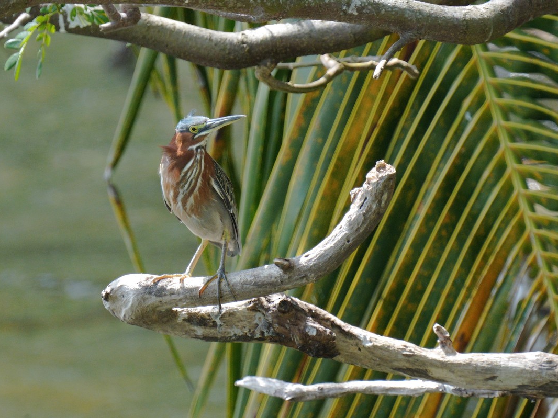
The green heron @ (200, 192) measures 0.11 metres across.
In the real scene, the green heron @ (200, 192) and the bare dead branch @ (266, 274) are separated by 0.46 metres, point to point.
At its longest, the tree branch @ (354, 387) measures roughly 0.36 metres.
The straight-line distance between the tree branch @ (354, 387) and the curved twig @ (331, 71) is 0.44 metres.
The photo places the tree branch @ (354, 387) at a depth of 1.42 metres.
